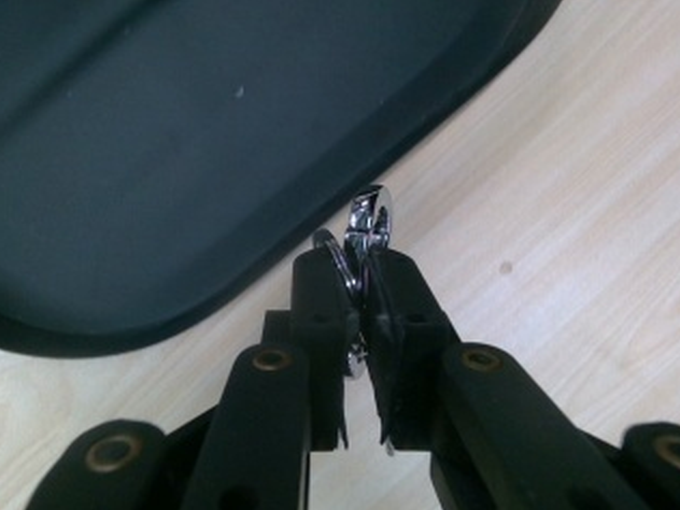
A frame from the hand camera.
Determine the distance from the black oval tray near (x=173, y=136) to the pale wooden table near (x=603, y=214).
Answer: Just about 201 mm.
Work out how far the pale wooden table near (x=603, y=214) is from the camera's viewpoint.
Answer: About 233 mm.
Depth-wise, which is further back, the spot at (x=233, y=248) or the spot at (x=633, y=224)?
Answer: The spot at (x=633, y=224) sits farther back.
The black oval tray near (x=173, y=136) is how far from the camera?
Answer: Estimated at 180 mm.
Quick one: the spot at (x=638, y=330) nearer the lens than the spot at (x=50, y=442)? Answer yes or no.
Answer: no
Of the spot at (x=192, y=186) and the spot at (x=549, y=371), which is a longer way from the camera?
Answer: The more distant is the spot at (x=549, y=371).
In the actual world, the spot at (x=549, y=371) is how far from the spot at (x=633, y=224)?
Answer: Estimated: 82 mm.
